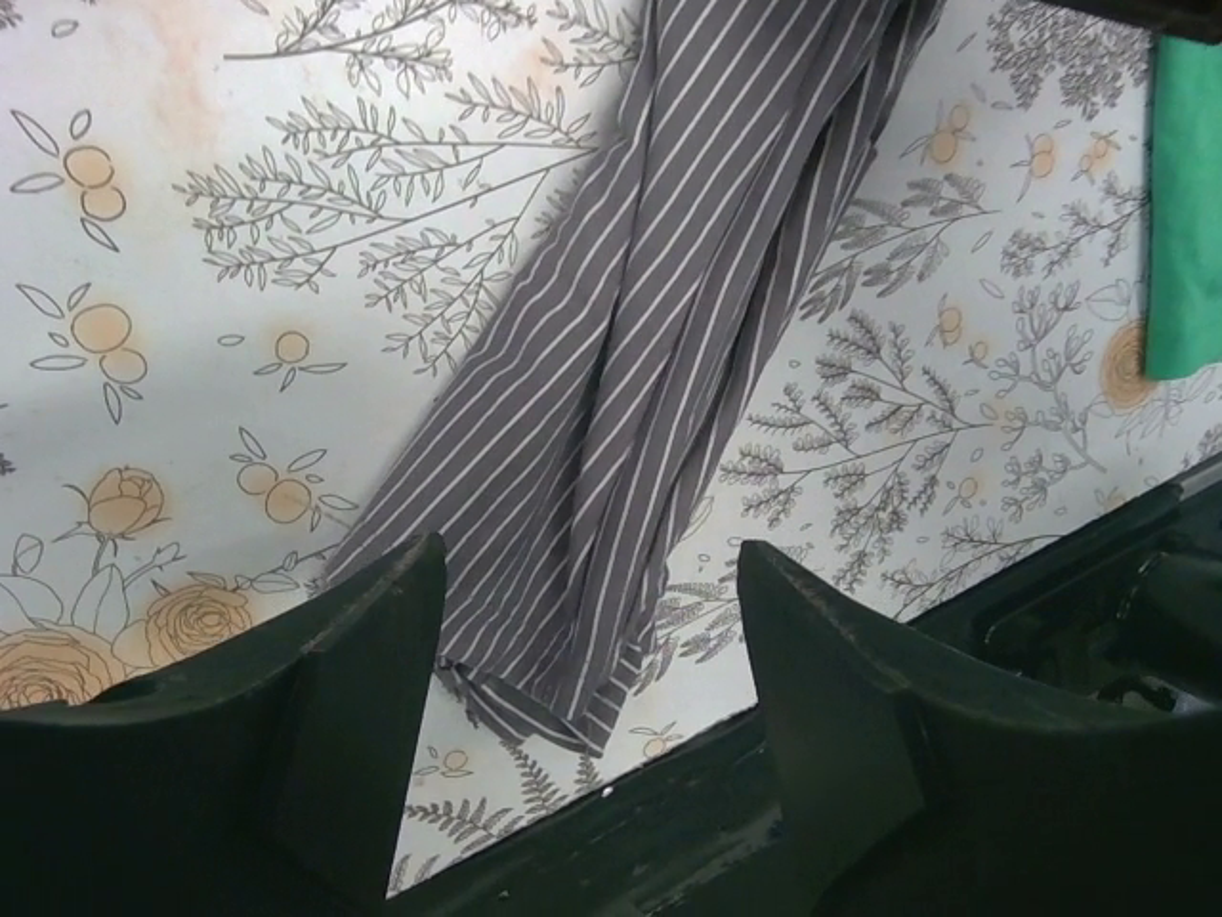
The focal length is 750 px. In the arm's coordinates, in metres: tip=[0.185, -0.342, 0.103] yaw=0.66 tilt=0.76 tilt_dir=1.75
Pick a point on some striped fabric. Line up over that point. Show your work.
Striped fabric: at (562, 463)
Spot straight below the gripper: (500, 486)
Error right in the image ≈ 0.019 m
Error up in the image ≈ 0.004 m
Image right, in the arm's axes = (cos(yaw), sin(yaw)) = (cos(0.66), sin(0.66)) = (0.790, 0.613)
Image up, in the arm's axes = (-sin(yaw), cos(yaw)) = (-0.613, 0.790)
Move = error right × image right + error up × image up = 0.019 × (0.790, 0.613) + 0.004 × (-0.613, 0.790) = (0.013, 0.015) m
Goal = tip + move = (0.185, -0.342) + (0.013, 0.015) = (0.198, -0.327) m
Distance to move = √(0.013² + 0.015²) = 0.01985 m
Already lined up (within 0.02 m)? 0.01985 < 0.02, so yes
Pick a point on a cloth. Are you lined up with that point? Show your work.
Cloth: at (1186, 180)
Spot straight below the gripper: (500, 486)
Error right in the image ≈ 0.272 m
Error up in the image ≈ 0.096 m
Image right, in the arm's axes = (cos(yaw), sin(yaw)) = (cos(0.66), sin(0.66)) = (0.790, 0.613)
Image up, in the arm's axes = (-sin(yaw), cos(yaw)) = (-0.613, 0.790)
Move = error right × image right + error up × image up = 0.272 × (0.790, 0.613) + 0.096 × (-0.613, 0.790) = (0.156, 0.243) m
Goal = tip + move = (0.185, -0.342) + (0.156, 0.243) = (0.341, -0.099) m
Distance to move = √(0.156² + 0.243²) = 0.289 m
Lined up (within 0.02 m)? 0.289 ≥ 0.02, so no
